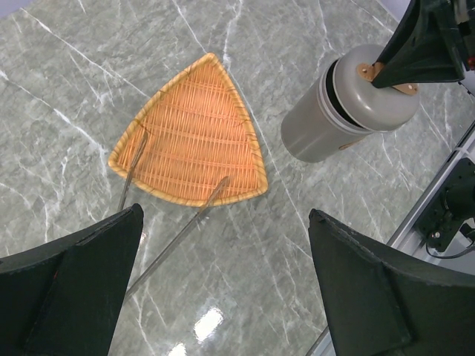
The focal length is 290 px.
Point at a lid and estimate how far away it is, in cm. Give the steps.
Position in the image: (383, 109)
Endpoints: (345, 54), (400, 125)
Size in pixels = √((400 − 345)² + (125 − 54)²) = 90 px
True size ≈ 10.3 cm
Distance = focal length × true size / size in pixels = 290 × 10.3 / 90 = 33.2 cm
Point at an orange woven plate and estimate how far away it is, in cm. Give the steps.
Position in the image: (202, 142)
Endpoints: (134, 182), (248, 115)
Size in pixels = √((248 − 134)² + (182 − 115)²) = 132 px
True size ≈ 19.9 cm
Distance = focal length × true size / size in pixels = 290 × 19.9 / 132 = 43.7 cm
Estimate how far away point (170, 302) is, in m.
0.415
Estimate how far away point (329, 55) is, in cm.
56.6
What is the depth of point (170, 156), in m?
0.449
